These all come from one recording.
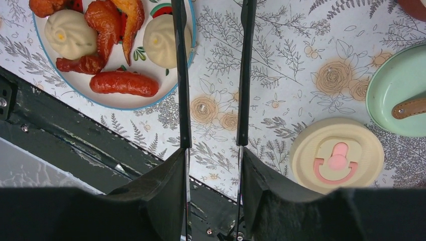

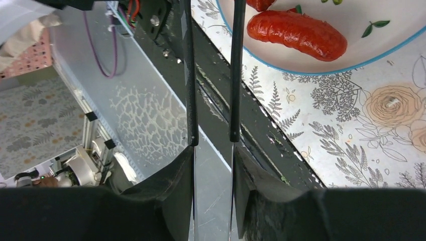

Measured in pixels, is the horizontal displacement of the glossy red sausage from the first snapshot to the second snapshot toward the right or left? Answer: Right.
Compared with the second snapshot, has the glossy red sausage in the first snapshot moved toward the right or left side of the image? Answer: Left.
